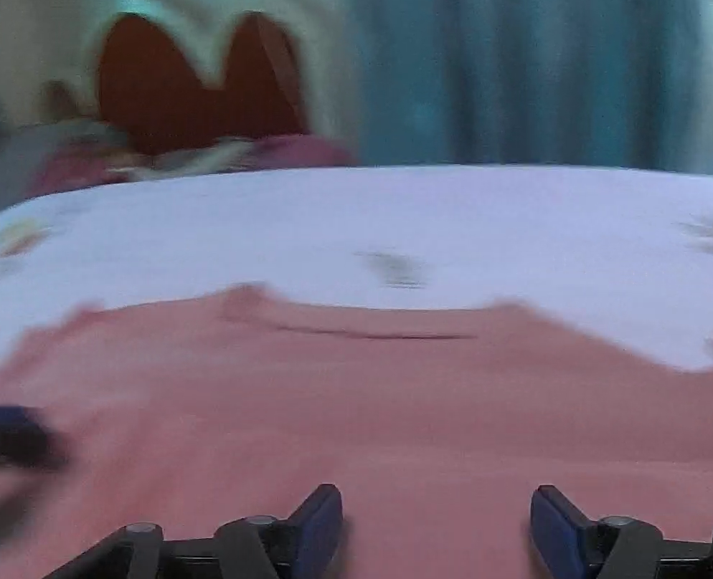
The point at (644, 141) is it farther from camera than the point at (502, 206)? Yes or no? Yes
How distant is the point at (502, 206) from the point at (335, 436)? Tell me briefly. The point at (335, 436) and the point at (502, 206) are 23.8 cm apart.
Is the point at (335, 436) more than 9 cm from where the picture was taken? Yes or no? Yes
dist the point at (112, 325) to the point at (644, 141)? Tell me briefly. As the crow flies, the point at (112, 325) to the point at (644, 141) is 110.9 cm.
